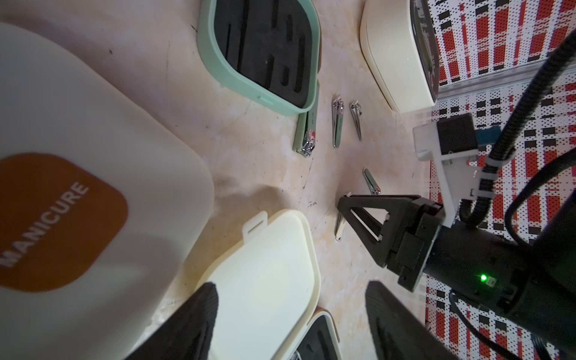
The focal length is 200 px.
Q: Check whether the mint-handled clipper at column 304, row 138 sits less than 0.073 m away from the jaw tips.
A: no
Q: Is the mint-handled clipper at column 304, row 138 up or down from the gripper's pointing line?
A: up
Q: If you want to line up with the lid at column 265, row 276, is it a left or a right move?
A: left
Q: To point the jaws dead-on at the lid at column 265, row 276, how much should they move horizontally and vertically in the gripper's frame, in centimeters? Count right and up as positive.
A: -2.0, -5.2
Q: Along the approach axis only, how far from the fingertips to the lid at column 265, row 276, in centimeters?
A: 5.0
